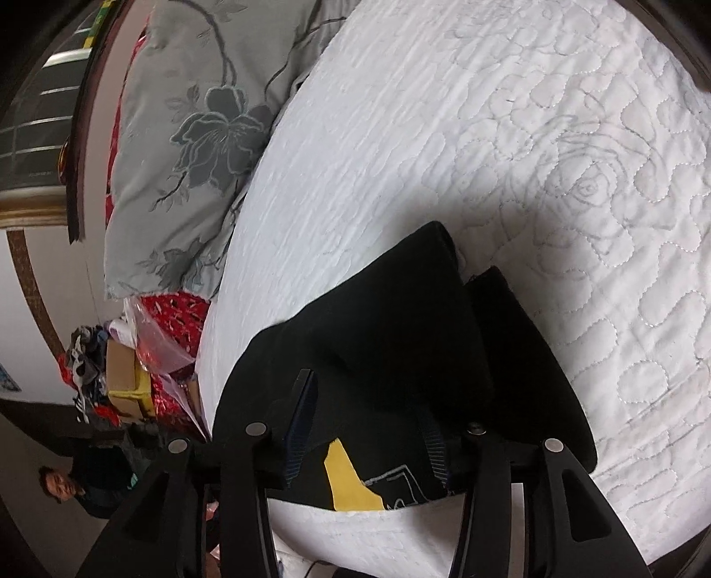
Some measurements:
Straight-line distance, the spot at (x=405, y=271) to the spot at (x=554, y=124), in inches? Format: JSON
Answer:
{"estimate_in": 4.3}
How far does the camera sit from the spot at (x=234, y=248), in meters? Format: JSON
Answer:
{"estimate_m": 0.384}
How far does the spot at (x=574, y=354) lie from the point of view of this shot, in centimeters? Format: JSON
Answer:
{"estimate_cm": 8.5}
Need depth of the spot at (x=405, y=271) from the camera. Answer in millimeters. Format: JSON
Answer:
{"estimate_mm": 136}
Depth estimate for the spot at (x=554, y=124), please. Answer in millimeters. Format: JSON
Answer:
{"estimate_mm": 80}
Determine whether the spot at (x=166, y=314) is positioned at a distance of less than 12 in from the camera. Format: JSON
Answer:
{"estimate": false}
